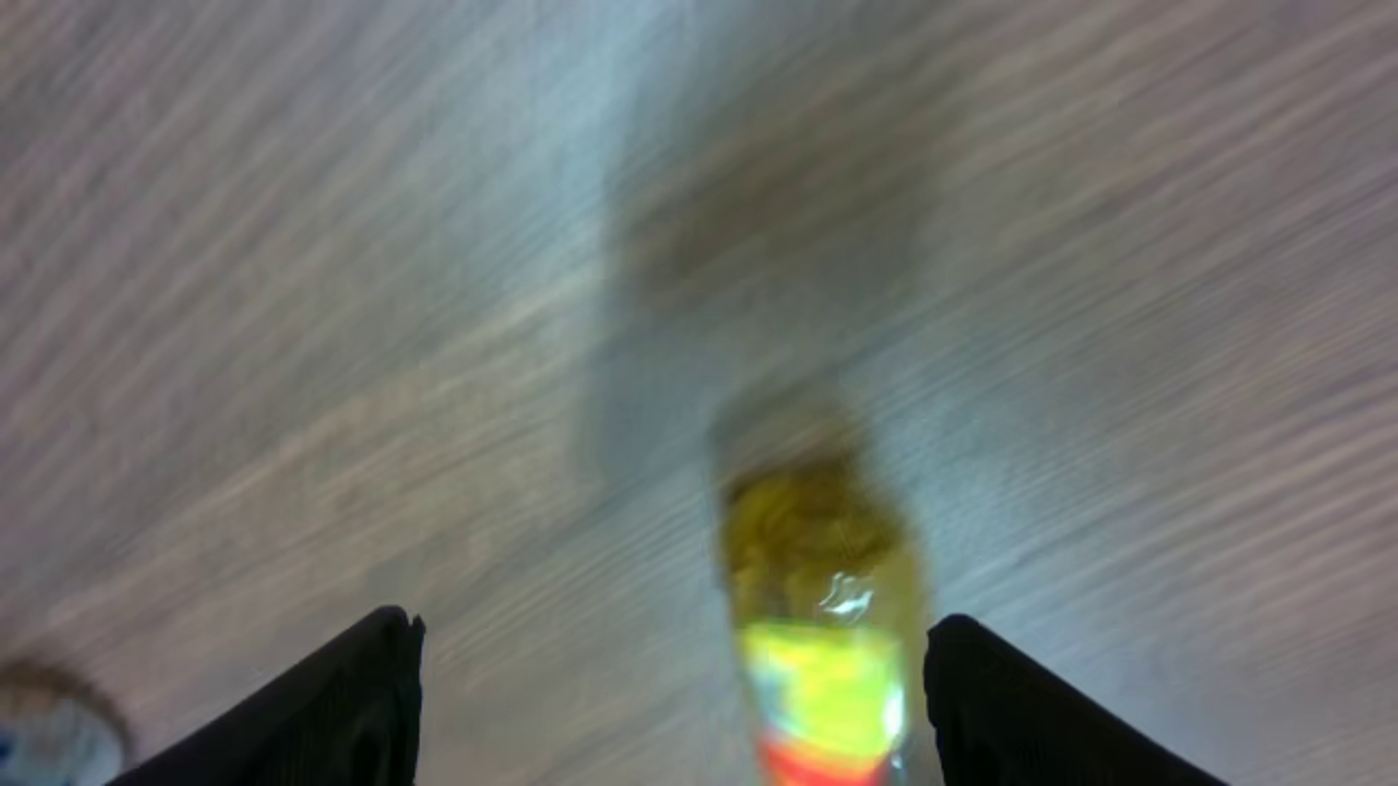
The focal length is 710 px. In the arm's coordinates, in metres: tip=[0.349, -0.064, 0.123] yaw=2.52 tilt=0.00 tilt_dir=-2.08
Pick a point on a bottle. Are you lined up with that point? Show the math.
Bottle: pixel (826, 599)
Spot straight below the gripper: (695, 327)
Offset right in the picture: about 0.037 m
Offset up in the picture: about -0.064 m
Picture right, in the arm's axes = (cos(yaw), sin(yaw)) = (cos(2.52), sin(2.52)) = (-0.813, 0.582)
Picture up, in the arm's axes = (-sin(yaw), cos(yaw)) = (-0.582, -0.813)
Move = offset right * picture right + offset up * picture up = 0.037 * (-0.813, 0.582) + (-0.064) * (-0.582, -0.813) = (0.007, 0.074) m
Target = tip + move = (0.349, -0.064) + (0.007, 0.074) = (0.356, 0.010) m
Length of the move = sqrt(0.007^2 + 0.074^2) = 0.074 m
Lined up (within 0.02 m)? 0.074 >= 0.02, so no
